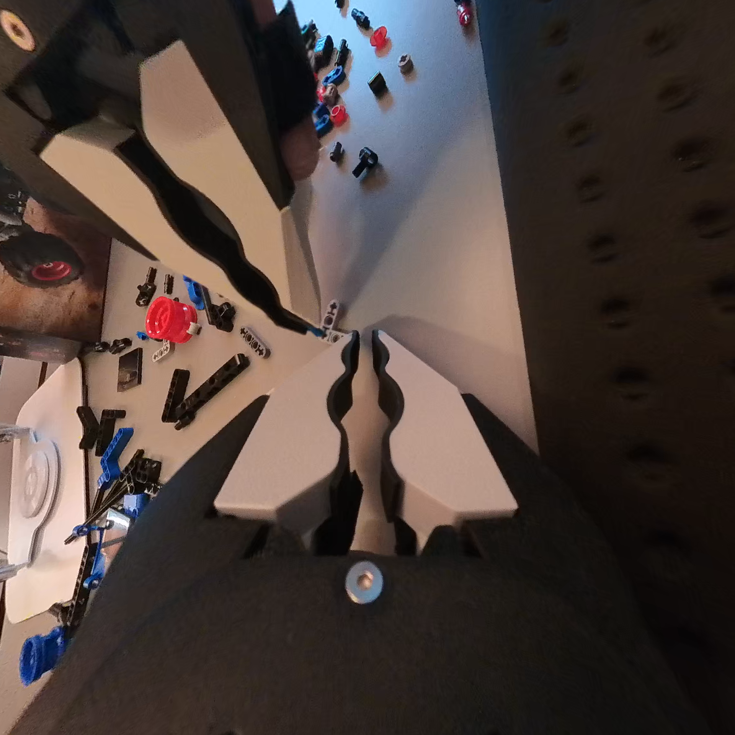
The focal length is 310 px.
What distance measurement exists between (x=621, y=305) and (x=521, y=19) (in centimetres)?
12.5

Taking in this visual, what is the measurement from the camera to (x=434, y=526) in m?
0.07

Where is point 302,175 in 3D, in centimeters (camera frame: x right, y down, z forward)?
(-2.2, -6.7, 10.8)

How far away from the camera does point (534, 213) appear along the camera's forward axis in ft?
0.37

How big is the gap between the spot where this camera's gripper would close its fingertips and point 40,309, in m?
0.31

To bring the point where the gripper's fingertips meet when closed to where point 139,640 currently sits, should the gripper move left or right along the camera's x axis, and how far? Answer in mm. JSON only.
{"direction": "left", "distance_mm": 32}

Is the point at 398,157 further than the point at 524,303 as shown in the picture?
Yes

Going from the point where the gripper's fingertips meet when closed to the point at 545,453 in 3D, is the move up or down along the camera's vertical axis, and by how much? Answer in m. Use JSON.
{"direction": "down", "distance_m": 0.045}

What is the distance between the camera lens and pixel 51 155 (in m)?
0.09

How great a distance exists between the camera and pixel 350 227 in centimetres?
17.3

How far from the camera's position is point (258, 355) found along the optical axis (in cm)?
19.3

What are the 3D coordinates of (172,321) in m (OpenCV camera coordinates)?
(-0.136, -0.032, 0.215)

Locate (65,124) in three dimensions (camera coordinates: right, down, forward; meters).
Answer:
(-0.087, -0.070, 0.089)

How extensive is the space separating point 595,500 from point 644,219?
0.08 meters

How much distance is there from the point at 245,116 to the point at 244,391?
147 mm

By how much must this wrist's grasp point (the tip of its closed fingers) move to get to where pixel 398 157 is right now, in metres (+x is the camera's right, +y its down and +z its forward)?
(0.017, -0.097, 0.013)

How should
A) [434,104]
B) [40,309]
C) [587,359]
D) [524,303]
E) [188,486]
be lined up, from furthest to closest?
[40,309] → [434,104] → [524,303] → [587,359] → [188,486]

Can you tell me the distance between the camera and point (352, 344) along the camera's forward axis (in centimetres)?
12.2

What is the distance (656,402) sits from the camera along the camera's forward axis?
3.34 inches

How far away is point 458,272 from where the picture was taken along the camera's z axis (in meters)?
0.14

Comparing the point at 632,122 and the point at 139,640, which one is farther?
the point at 632,122

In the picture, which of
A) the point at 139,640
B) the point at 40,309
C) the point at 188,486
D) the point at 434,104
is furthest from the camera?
the point at 40,309

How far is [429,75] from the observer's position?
6.41 inches

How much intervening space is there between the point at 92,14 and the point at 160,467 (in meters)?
0.23

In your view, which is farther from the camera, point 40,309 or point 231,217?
point 40,309

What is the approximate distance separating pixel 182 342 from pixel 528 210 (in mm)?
234
